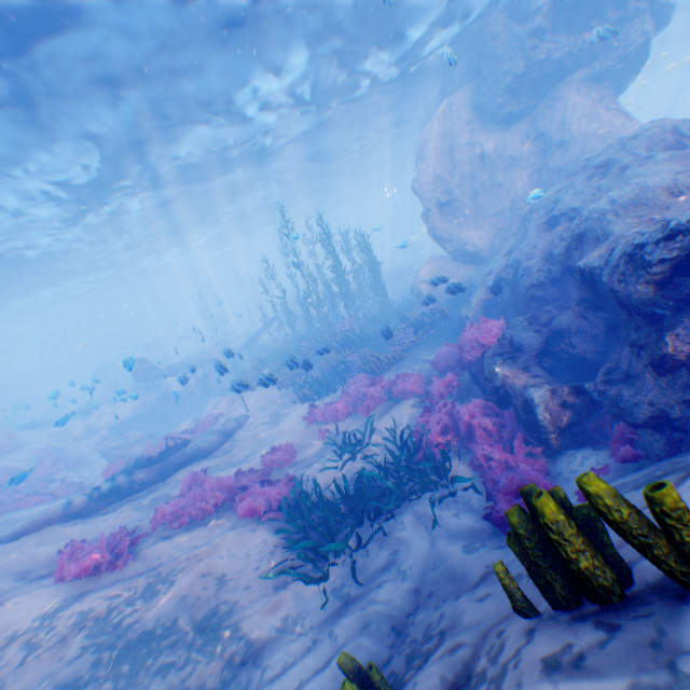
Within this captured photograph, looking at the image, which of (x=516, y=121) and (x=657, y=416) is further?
(x=516, y=121)

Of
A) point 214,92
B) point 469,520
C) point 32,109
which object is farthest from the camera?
point 214,92

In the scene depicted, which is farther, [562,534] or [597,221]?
[597,221]

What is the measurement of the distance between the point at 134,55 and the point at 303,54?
20.1ft

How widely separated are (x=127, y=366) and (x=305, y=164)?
23105mm

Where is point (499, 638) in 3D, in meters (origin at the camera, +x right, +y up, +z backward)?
(1.16, -2.20, -2.58)

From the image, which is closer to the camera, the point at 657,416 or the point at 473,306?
the point at 657,416

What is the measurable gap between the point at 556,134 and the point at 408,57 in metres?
7.84

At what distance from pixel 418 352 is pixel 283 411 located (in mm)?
6179

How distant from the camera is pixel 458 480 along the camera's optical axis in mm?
6484

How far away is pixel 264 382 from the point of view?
34.7ft

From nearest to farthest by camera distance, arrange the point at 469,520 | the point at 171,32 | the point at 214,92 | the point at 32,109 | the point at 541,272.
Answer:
the point at 469,520 → the point at 541,272 → the point at 171,32 → the point at 32,109 → the point at 214,92

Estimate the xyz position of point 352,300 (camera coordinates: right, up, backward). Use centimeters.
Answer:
(40, 255, -1962)

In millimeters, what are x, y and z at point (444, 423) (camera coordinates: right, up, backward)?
(2344, -1837, -8109)

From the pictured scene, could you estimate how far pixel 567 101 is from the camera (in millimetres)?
14438

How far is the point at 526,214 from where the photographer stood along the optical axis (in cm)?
1320

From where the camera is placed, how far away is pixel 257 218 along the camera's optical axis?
39.5 m

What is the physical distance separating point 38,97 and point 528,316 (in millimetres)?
16051

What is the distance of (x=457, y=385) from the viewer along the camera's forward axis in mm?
9352

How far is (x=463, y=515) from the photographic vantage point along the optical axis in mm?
6203

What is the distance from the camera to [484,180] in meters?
16.5

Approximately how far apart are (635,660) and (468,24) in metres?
21.5

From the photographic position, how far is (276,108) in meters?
16.7
